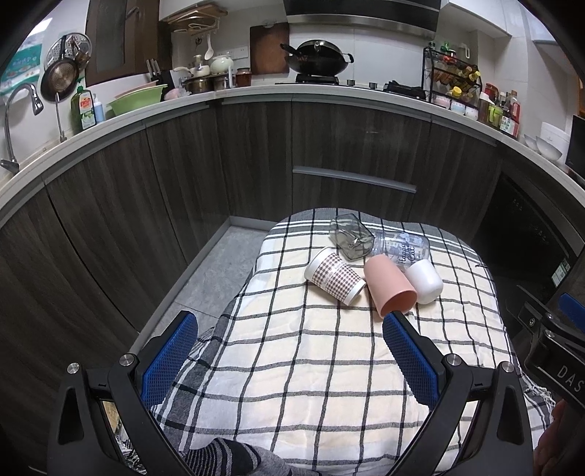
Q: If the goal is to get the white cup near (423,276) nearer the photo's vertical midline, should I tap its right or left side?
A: right
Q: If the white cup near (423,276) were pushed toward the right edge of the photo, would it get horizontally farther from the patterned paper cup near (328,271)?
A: yes
